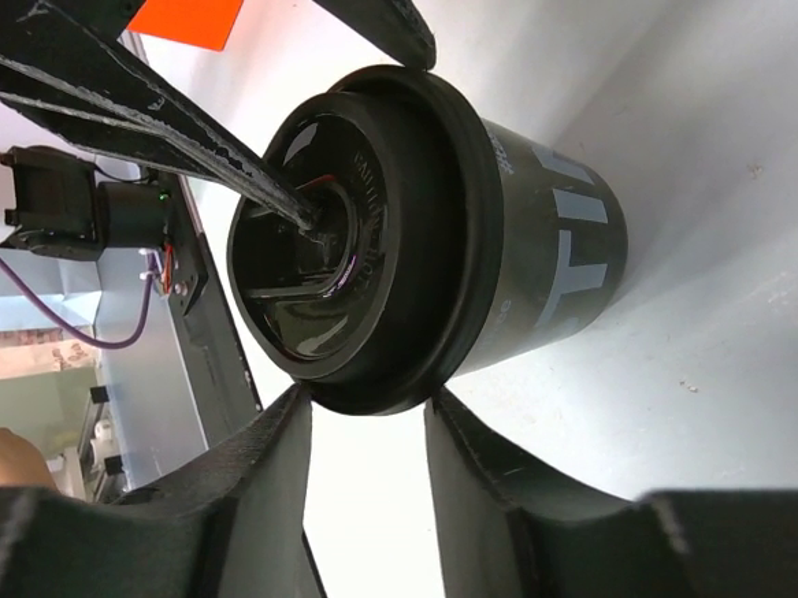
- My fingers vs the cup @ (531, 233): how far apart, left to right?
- Right by 3.8 cm
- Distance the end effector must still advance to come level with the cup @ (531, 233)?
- 1.6 cm
